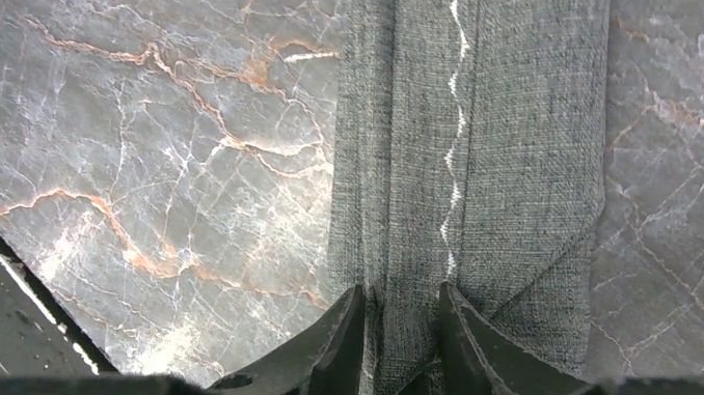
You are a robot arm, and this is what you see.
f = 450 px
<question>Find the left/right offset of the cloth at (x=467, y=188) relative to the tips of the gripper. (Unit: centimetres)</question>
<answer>2.2 to the right</answer>
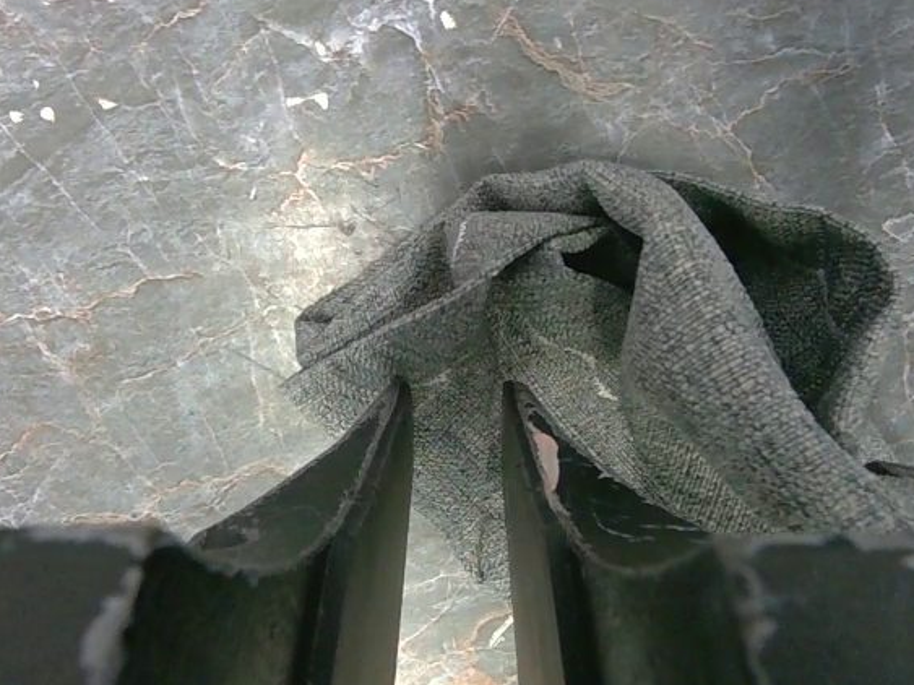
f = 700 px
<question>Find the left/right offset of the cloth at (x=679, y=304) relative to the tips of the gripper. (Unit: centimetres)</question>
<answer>3.6 to the right</answer>
